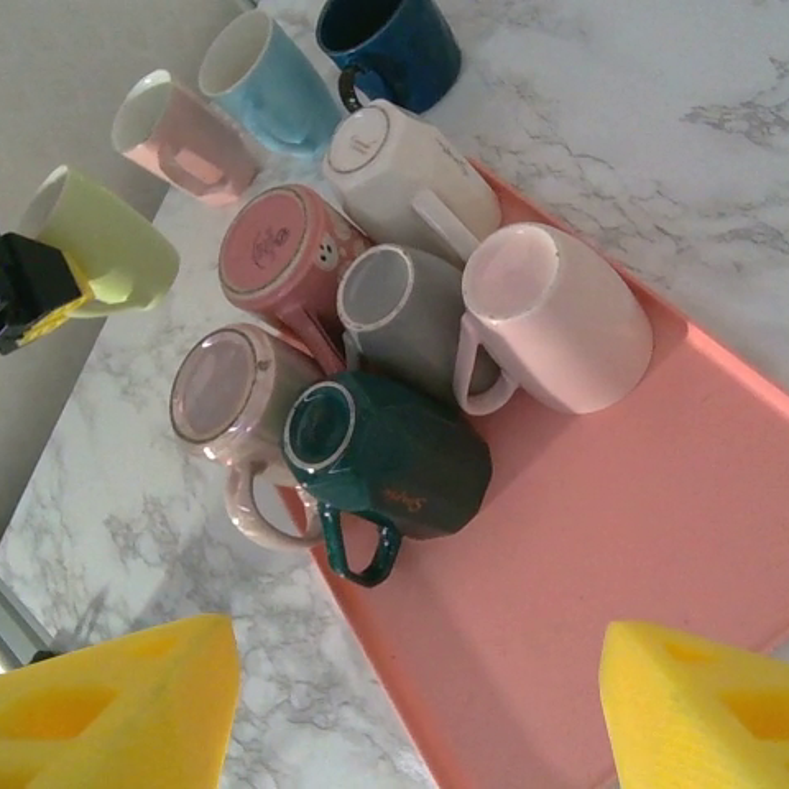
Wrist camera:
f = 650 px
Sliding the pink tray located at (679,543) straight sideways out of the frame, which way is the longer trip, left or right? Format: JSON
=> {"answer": "left"}
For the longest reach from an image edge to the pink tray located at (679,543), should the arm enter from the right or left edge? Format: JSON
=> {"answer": "left"}
